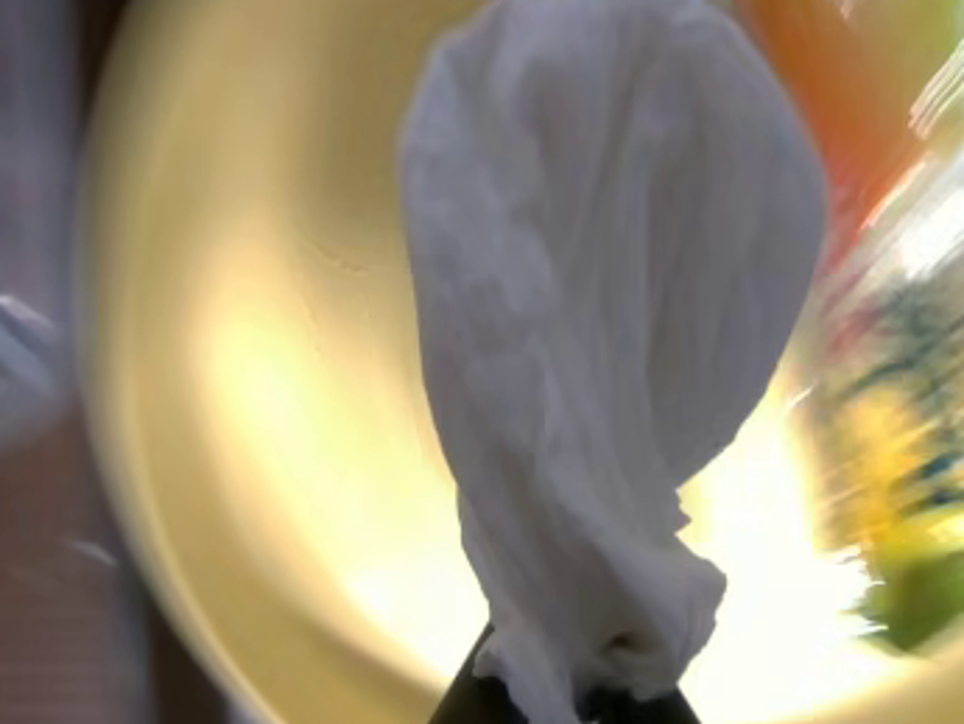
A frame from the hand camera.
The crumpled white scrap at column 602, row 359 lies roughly 3.2 centimeters from the fingertips.
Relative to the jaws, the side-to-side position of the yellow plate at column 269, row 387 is 4.5 centimeters left.
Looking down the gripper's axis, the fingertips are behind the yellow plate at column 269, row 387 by 5.7 centimeters.
